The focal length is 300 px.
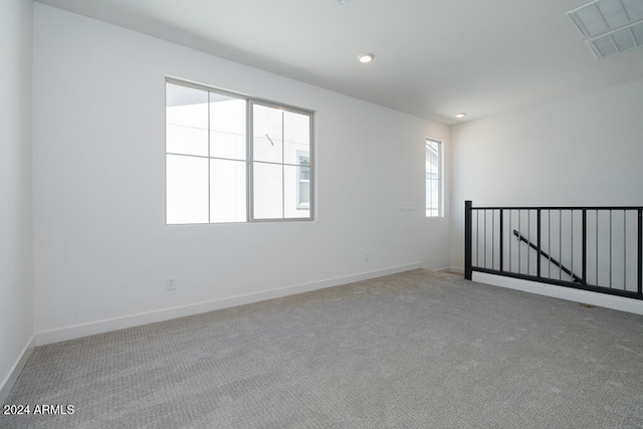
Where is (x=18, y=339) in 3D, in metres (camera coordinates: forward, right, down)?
(1.92, -1.97, 0.81)

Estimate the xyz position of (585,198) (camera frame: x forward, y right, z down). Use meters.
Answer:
(4.28, 3.81, -0.23)

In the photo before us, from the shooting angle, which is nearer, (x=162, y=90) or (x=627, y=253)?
(x=162, y=90)

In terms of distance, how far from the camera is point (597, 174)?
4168mm

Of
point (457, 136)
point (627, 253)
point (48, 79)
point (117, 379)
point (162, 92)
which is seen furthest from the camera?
point (457, 136)

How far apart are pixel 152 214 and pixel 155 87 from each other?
1.20 metres

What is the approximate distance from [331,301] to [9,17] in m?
3.37

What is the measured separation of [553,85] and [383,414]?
461cm

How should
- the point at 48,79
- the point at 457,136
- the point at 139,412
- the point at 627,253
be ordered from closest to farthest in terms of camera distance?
the point at 139,412
the point at 48,79
the point at 627,253
the point at 457,136

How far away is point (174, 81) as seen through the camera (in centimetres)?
297

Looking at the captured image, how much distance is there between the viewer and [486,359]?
2043mm

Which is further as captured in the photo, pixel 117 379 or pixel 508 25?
pixel 508 25

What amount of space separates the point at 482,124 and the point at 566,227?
220 centimetres

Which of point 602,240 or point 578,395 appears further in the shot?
point 602,240

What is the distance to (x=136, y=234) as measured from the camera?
2.71 m

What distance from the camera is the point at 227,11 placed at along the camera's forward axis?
246 centimetres

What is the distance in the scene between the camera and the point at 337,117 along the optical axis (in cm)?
418

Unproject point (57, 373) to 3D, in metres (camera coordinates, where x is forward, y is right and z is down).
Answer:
(1.90, -1.69, 1.02)

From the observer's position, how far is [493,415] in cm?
149

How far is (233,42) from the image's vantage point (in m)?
2.91

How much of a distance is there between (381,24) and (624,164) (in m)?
3.87

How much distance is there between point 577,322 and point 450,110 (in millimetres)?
3535

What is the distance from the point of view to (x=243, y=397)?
1656 millimetres
